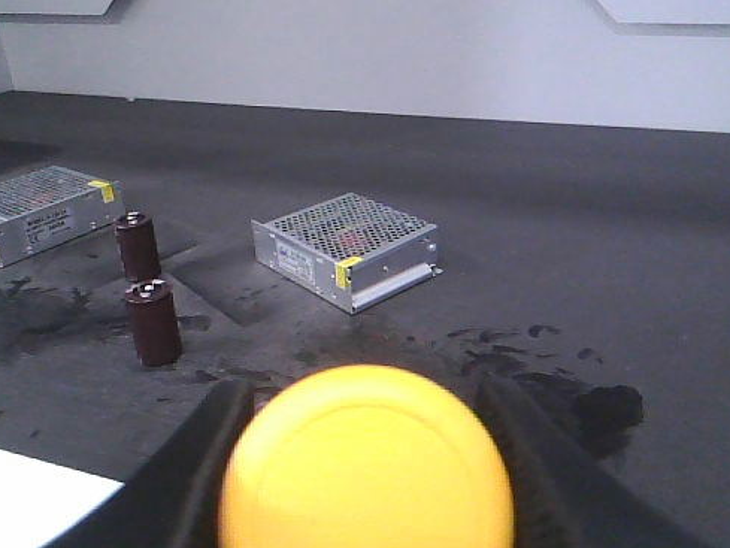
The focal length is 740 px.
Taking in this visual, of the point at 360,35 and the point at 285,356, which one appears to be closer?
the point at 285,356

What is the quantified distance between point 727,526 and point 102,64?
1.10 meters

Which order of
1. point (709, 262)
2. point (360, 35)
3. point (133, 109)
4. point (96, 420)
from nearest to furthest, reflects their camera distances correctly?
point (96, 420) → point (709, 262) → point (360, 35) → point (133, 109)

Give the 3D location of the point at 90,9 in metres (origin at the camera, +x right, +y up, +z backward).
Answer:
(-0.412, 0.397, -1.103)

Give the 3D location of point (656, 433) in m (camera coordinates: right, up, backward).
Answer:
(0.164, -0.090, -0.423)

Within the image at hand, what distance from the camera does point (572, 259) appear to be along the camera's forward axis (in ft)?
2.02

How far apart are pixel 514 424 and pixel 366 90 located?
977mm

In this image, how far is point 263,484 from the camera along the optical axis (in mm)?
95

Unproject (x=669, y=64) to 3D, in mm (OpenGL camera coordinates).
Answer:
(366, 252, -888)

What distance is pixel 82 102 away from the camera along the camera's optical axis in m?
1.16

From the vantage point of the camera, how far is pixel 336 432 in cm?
9.8

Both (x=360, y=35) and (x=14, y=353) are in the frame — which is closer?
(x=14, y=353)

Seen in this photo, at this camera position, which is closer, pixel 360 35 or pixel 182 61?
pixel 360 35

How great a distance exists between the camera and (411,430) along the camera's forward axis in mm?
99

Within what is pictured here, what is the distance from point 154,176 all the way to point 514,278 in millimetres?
452

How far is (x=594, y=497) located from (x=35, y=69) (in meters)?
1.32

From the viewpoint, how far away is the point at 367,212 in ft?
2.03

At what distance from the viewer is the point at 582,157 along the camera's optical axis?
0.84 meters

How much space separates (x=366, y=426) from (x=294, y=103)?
103.0 centimetres

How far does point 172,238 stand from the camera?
2.252ft

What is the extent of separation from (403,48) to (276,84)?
0.675 ft

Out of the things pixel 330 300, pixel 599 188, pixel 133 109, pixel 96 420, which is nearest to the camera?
pixel 96 420

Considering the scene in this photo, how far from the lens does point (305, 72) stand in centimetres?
105.4
